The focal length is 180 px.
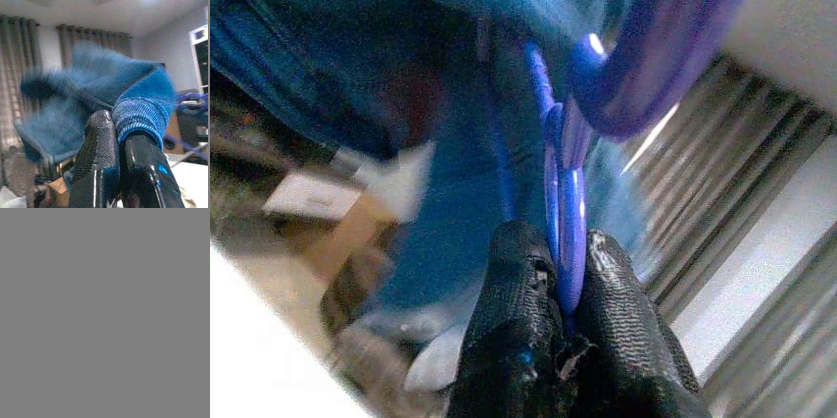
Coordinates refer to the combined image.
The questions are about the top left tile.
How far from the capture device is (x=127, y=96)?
0.340ft

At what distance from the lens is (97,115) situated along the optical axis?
81mm

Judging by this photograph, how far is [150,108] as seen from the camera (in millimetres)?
83

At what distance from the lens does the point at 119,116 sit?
3.03 inches

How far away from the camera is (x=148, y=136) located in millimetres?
67

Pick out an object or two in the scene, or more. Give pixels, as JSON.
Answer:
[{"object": "blue garment", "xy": [102, 82]}]

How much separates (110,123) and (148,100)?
29 mm

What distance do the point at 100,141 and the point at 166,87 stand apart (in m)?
0.068

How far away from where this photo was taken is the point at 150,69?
0.117m

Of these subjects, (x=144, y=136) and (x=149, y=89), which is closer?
(x=144, y=136)

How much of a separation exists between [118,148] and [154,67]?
74mm

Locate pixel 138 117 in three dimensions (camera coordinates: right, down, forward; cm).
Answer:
(1.4, 0.6, 7.3)

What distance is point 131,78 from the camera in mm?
120

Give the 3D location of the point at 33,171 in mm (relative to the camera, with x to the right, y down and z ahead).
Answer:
(-423, 403, 1045)

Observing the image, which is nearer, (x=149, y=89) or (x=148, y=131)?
(x=148, y=131)

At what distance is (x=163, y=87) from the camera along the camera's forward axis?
112 mm

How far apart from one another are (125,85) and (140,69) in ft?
0.051
